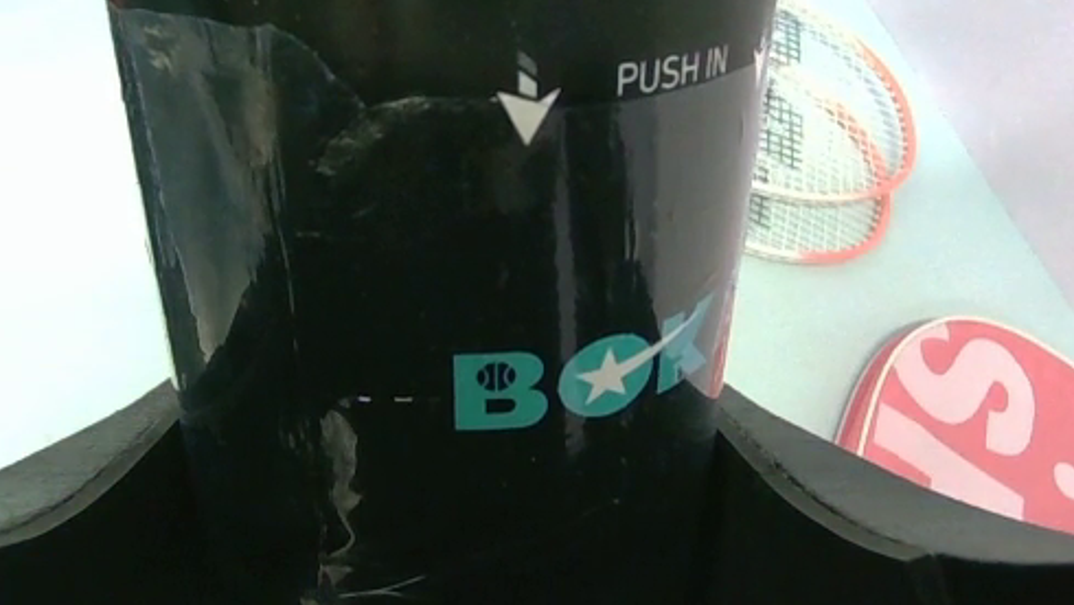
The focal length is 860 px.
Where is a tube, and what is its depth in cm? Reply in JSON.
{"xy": [443, 193], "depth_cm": 6.5}
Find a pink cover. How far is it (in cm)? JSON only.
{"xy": [991, 424], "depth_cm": 49.4}
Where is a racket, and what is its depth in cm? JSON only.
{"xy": [827, 161], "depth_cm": 59.5}
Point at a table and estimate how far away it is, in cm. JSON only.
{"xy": [29, 172], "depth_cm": 42.2}
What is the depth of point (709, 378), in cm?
8.9
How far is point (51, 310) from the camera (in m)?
0.390
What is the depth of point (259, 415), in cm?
7.9
